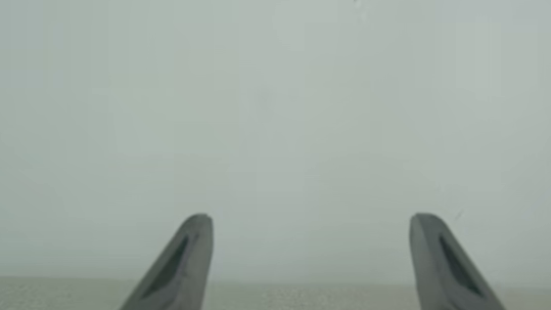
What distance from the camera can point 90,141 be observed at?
1.677ft

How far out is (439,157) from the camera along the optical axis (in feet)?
1.74

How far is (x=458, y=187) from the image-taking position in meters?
0.54

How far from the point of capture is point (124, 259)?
21.74 inches

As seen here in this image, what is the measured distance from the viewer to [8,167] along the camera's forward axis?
0.52 m

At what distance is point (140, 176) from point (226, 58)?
0.15 m

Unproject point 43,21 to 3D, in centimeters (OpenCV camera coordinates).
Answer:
(-21.3, -12.2, 47.5)

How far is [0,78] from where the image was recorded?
0.49 m

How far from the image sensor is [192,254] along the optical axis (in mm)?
92

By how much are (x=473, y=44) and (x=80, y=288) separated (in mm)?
424

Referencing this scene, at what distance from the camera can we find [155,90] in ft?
1.63

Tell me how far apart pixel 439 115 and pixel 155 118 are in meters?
0.29

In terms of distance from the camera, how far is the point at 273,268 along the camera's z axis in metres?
0.56

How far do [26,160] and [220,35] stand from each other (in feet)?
0.77

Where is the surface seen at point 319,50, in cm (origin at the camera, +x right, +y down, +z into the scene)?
(4.3, -10.1, 48.8)

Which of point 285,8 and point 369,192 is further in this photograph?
point 369,192

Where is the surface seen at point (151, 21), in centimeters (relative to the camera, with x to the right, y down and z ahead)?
(-11.4, -12.3, 47.5)

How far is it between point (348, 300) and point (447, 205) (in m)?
0.20

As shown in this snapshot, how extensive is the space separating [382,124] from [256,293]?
0.722 ft

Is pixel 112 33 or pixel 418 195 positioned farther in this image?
pixel 418 195
